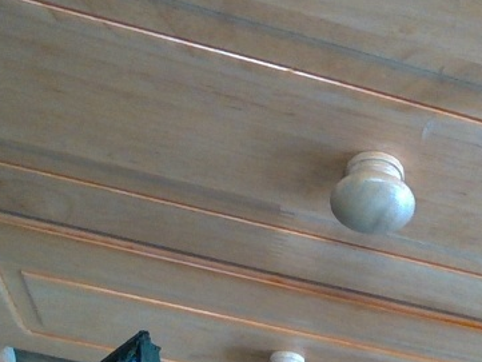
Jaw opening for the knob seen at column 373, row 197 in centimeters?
Somewhere near 2.4 cm.
